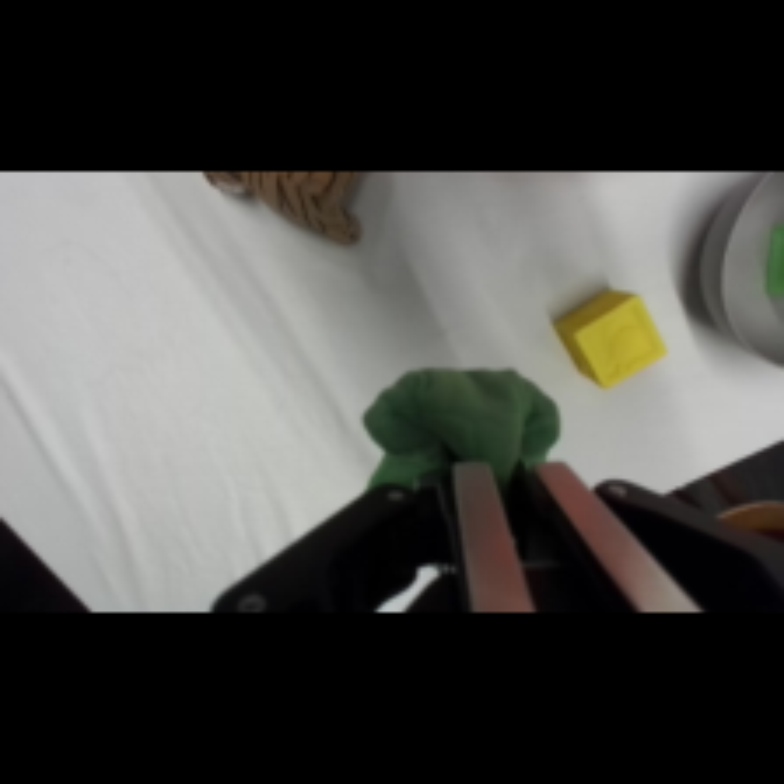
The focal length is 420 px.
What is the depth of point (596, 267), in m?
0.367
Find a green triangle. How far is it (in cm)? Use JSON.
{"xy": [463, 425], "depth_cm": 13.8}
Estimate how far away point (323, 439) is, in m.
0.419
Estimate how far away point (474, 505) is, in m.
0.098
